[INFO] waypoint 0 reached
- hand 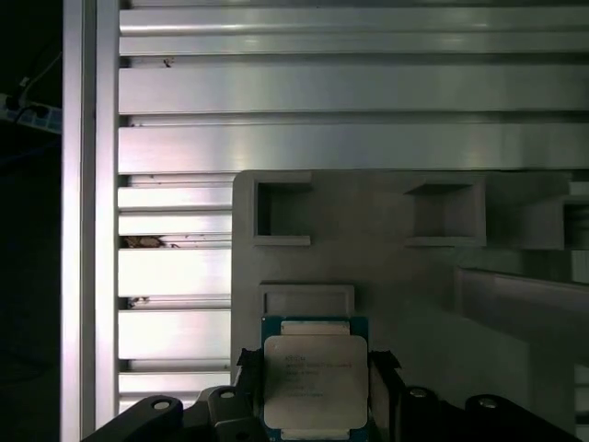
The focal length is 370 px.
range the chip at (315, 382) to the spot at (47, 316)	116.1 cm
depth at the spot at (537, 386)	22.9 cm
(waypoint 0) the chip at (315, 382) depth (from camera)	14.3 cm
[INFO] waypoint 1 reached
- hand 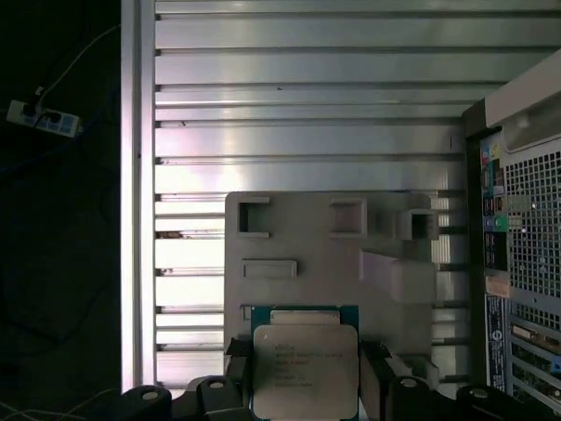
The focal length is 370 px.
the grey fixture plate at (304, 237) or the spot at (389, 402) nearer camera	the spot at (389, 402)
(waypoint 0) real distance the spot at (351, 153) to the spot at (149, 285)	15.6 cm
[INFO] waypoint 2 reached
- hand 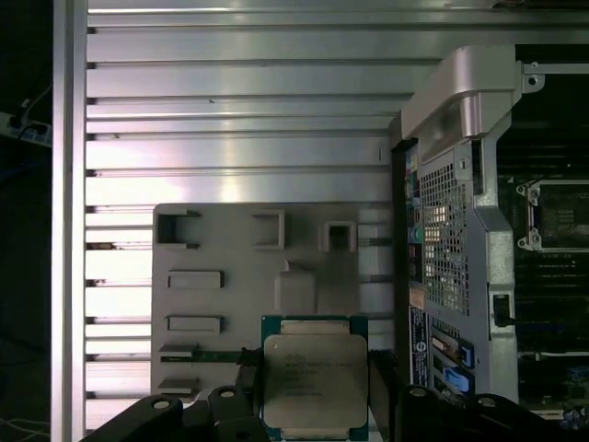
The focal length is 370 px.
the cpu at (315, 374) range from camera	14.3 cm
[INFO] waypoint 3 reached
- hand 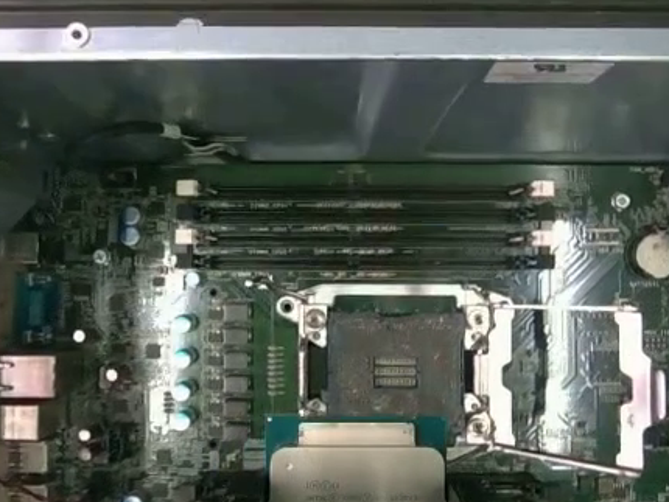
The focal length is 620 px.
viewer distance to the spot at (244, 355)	26.4 cm
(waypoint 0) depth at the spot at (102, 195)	23.6 cm
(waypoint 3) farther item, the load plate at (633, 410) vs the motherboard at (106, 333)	the motherboard
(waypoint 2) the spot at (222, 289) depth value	38.4 cm
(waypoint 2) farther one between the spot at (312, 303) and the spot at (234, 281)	the spot at (234, 281)
